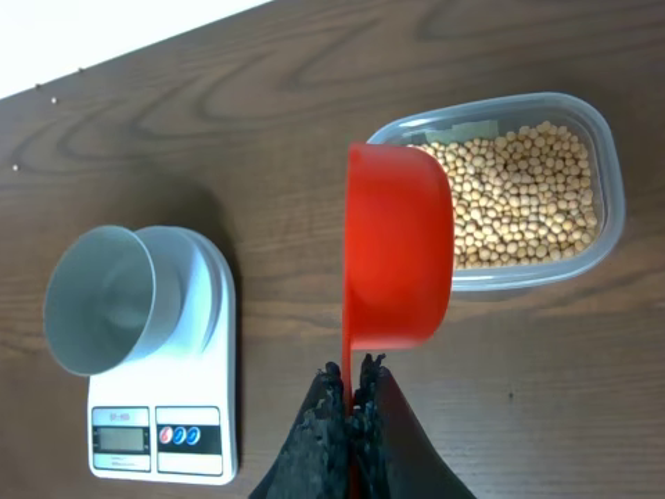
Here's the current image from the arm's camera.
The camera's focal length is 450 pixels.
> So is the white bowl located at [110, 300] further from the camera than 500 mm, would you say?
Nope.
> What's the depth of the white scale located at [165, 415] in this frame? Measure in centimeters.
I'd estimate 38.7 cm.
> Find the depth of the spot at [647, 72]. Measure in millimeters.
Depth: 326 mm.
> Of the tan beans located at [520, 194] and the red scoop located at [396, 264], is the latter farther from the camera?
Nope.
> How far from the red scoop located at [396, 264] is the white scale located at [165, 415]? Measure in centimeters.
Best guess: 36.3 cm.
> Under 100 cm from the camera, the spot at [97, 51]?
Yep.
